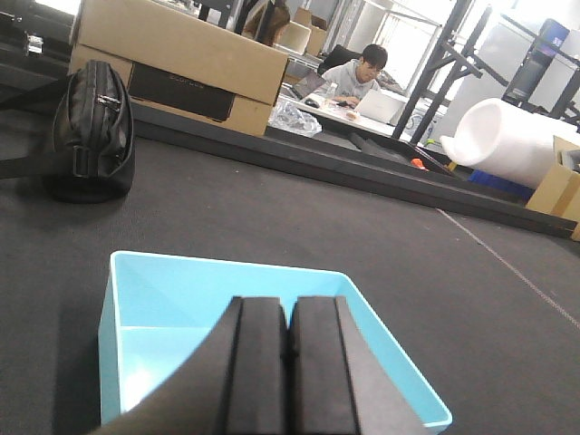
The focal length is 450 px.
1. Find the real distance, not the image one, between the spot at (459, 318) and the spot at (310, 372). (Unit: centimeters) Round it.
86
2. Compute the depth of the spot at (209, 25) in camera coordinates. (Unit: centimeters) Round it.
97
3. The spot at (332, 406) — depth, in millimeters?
76
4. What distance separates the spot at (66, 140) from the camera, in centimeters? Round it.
67
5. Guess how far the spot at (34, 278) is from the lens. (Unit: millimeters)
516
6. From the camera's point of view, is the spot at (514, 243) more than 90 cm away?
yes
